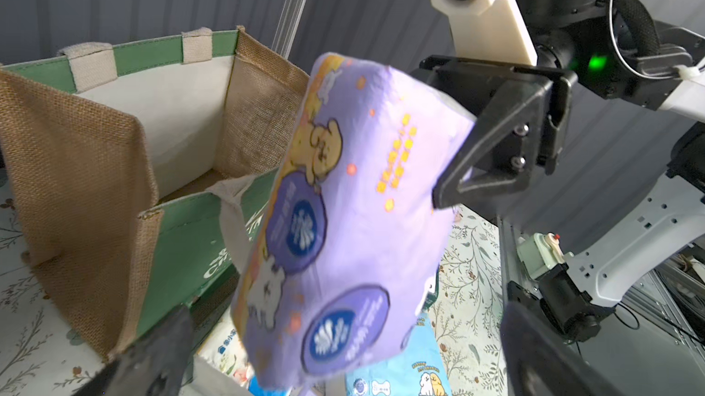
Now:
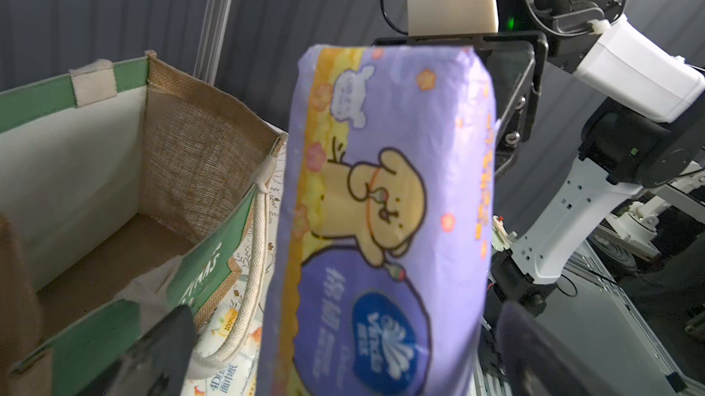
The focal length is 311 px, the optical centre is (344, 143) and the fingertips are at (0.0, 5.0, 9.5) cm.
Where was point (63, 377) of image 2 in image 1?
[162, 242]
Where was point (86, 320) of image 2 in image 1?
[186, 200]
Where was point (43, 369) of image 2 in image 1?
[155, 225]
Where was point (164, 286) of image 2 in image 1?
[239, 193]
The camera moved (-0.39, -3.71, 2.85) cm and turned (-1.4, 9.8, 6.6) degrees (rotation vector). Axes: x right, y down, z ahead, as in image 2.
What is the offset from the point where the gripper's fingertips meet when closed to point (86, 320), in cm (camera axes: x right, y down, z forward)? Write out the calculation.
Same point in image 1: (186, 200)
Lens distortion: small
Without the rotation = (186, 200) rotated by (1.4, -9.8, -6.6) degrees = (122, 221)
Shift in y = 221 − 320 = -99 px
Pixels from centre = 221 − 143 = 78 px
Depth = (focal length × move down − pixels from centre × move ahead) ÷ shift = (311 × (-3.71) − 78 × 2.85) ÷ (-99) = (-1153.81 − 222.3) ÷ (-99) = -1376.11 ÷ (-99) = 13.9 cm
Right of the camera ≈ -11.6 cm
Down from the camera ≈ 7.5 cm
From the fingertips = (right, down, depth) − fingertips = (-11.6, 7.5, 13.9) − (0.0, 5.0, 9.5) = (-11.6, 2.5, 4.4) cm
Is that point where the fingertips would close? no
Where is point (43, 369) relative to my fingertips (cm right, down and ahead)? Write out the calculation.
Same point in image 1: (155, 225)
Lens distortion: small
Without the rotation = (155, 225) rotated by (1.4, -9.8, -6.6) degrees = (87, 254)
Shift in y = 254 − 369 = -115 px
Pixels from centre = 254 − 143 = 111 px
Depth = (focal length × move down − pixels from centre × move ahead) ÷ shift = (311 × (-3.71) − 111 × 2.85) ÷ (-115) = (-1153.81 − 316.35) ÷ (-115) = -1470.16 ÷ (-115) = 12.8 cm
Right of the camera ≈ -12.5 cm
Down from the camera ≈ 8.8 cm
From the fingertips = (right, down, depth) − fingertips = (-12.5, 8.8, 12.8) − (0.0, 5.0, 9.5) = (-12.5, 3.8, 3.3) cm
Is that point where the fingertips would close? no
